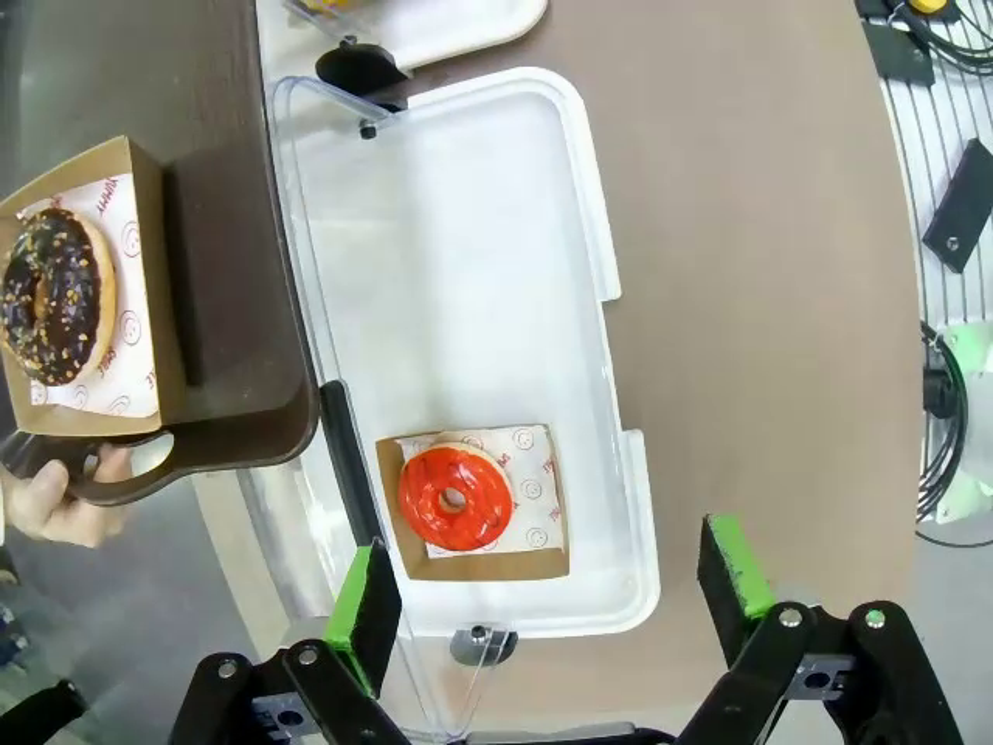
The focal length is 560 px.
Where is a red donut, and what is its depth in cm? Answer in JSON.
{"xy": [456, 466], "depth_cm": 41.7}
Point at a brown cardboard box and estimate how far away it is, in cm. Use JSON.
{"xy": [550, 562], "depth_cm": 43.4}
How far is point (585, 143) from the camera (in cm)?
37.2
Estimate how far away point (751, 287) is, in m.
0.41
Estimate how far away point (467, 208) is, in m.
0.40
